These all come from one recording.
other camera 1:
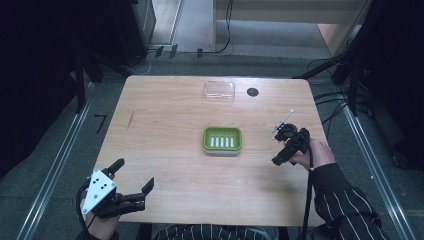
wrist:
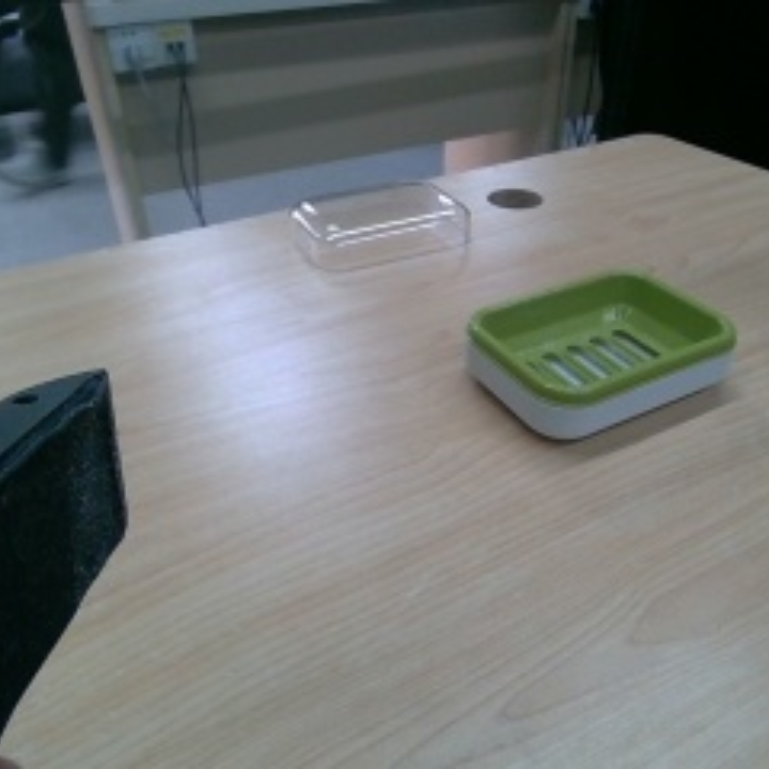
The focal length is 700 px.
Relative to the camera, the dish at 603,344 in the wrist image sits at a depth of 400 mm.
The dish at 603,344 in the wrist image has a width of 134 mm.
